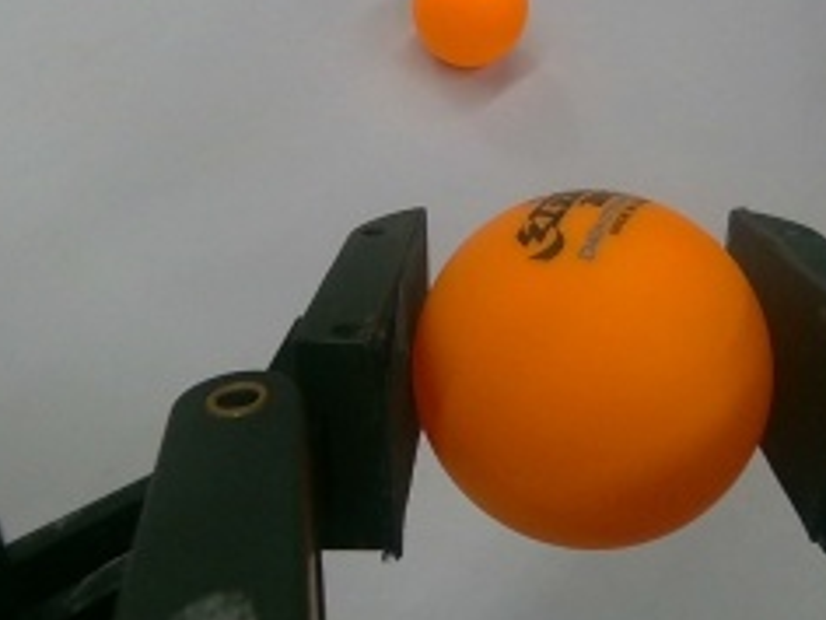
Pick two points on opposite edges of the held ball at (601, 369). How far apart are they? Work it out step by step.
Physical size ≈ 4.1 cm
Edge pixels: (414, 369), (771, 369)
Size in the image = 771 - 414 = 357 px
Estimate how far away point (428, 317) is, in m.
0.088
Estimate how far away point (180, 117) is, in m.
0.250
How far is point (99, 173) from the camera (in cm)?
23.6
